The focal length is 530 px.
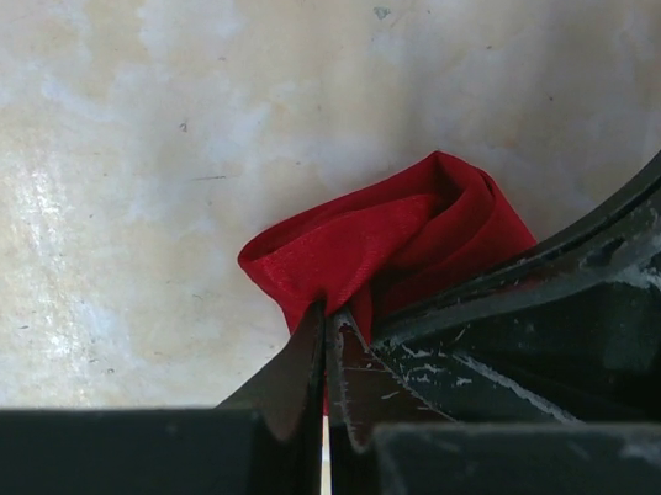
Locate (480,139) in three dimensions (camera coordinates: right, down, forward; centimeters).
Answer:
(4.5, -3.2, 16.0)

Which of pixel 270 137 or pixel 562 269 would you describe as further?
pixel 270 137

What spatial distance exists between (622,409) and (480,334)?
0.109ft

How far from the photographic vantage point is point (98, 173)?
152 millimetres

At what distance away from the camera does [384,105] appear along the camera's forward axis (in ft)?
0.507

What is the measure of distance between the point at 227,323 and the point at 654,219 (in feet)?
0.392

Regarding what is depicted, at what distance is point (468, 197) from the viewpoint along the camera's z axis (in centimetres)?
14.4

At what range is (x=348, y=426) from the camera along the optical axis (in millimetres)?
71

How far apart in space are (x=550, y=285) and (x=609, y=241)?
0.046ft

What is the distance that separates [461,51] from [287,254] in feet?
0.252

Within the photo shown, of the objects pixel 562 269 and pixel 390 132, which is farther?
pixel 390 132

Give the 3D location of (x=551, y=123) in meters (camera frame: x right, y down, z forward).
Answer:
(0.067, -0.037, 0.160)

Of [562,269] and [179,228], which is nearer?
[562,269]

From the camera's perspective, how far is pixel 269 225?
0.160 m

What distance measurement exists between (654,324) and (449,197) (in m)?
0.062

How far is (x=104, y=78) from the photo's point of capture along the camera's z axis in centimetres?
14.5

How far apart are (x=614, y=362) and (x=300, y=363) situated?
0.067 m

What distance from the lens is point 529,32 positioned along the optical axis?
0.501ft

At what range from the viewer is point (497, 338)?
0.409 ft

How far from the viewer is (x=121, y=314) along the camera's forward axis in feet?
0.536

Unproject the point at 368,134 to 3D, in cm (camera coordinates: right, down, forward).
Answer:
(1.1, -3.3, 15.6)
